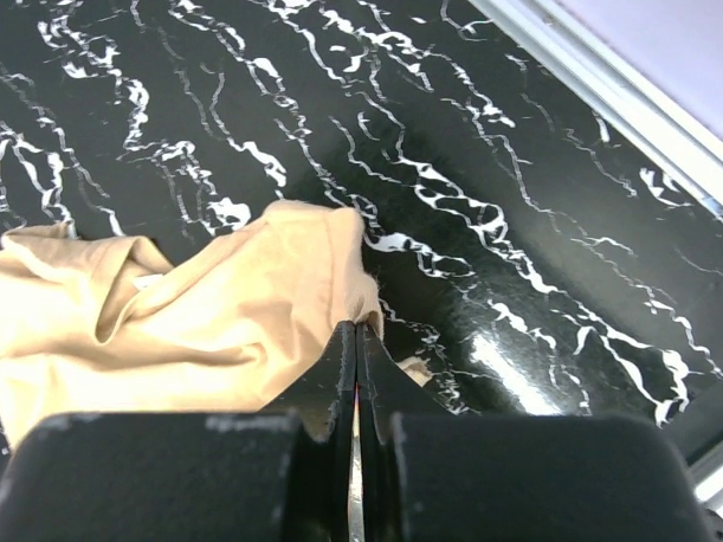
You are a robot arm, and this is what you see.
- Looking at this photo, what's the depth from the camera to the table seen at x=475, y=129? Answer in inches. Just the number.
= 14.2
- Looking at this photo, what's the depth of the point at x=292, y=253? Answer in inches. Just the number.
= 14.0
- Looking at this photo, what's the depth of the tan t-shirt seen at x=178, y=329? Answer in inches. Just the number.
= 15.2
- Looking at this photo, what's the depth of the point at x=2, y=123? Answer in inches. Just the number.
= 17.8
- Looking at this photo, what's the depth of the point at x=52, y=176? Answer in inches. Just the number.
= 17.3
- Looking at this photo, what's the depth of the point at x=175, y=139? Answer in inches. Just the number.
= 16.3
